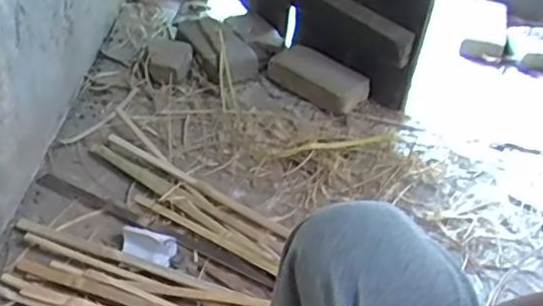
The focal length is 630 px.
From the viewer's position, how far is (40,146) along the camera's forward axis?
45.53 inches

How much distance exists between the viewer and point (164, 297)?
0.938m

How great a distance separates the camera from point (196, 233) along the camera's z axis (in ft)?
3.417

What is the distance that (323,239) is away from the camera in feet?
1.536

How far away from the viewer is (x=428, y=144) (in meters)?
1.239

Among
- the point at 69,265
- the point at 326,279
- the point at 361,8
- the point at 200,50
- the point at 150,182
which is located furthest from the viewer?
the point at 200,50

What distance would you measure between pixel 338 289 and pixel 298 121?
82.8 centimetres

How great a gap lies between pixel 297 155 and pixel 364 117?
0.202m

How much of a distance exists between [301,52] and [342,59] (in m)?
0.087

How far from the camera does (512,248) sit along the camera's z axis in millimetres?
1087

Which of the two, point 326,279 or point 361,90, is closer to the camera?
point 326,279

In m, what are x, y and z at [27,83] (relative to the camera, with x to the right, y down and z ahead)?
(-0.415, -0.118, 1.066)

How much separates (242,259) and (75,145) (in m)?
0.430

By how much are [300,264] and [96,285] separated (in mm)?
555

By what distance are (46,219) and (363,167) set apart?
57.7 cm

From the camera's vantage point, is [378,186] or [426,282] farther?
[378,186]

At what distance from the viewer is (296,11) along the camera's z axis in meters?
1.431

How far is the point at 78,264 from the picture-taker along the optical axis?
97.6 centimetres

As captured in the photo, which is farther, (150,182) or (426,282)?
(150,182)

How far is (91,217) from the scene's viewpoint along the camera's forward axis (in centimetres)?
106.1

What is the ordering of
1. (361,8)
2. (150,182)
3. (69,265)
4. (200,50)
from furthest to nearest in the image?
(200,50) → (361,8) → (150,182) → (69,265)

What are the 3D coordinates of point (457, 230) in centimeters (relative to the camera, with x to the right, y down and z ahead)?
(32.4, 13.6, 109.9)

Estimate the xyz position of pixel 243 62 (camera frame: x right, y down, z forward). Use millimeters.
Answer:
(-62, -199, 1381)
